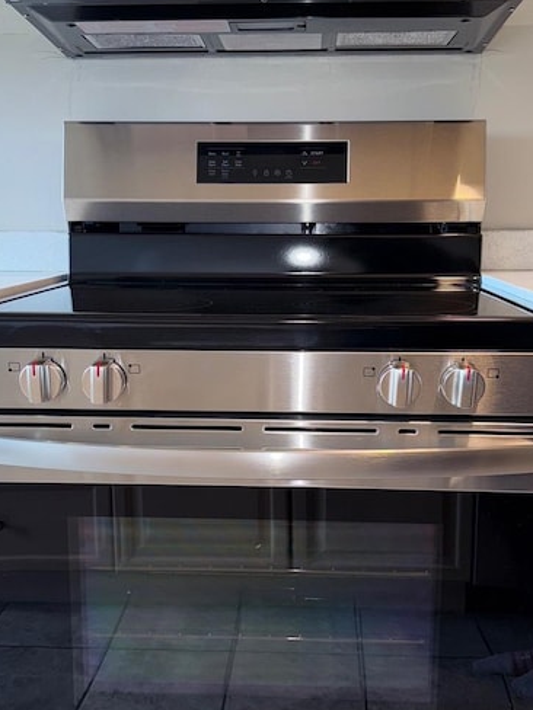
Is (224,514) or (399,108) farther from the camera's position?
(399,108)

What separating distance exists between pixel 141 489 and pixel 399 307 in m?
0.43

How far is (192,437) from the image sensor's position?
102cm

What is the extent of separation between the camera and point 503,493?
1.01 meters

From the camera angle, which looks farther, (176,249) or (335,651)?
(176,249)

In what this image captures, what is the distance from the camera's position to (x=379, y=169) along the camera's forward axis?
1423mm

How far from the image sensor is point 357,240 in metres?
1.43

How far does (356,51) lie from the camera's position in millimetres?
1489

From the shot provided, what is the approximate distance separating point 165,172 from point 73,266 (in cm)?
24

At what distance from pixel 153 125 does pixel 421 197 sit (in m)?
0.48

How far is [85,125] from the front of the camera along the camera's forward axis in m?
1.47

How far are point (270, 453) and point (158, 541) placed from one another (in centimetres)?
19

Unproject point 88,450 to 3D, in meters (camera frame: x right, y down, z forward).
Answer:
(-0.22, 0.12, 1.02)

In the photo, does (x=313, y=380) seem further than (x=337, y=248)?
No

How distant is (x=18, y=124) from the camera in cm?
156

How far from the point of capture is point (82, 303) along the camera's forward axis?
3.85 ft

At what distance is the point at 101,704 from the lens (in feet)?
3.55

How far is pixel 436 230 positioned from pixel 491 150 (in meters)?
0.22

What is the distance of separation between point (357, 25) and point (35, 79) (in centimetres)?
61

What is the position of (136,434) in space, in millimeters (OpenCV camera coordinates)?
(-163, 100, 1023)

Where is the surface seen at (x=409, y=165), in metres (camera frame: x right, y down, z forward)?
(0.24, -0.32, 1.42)
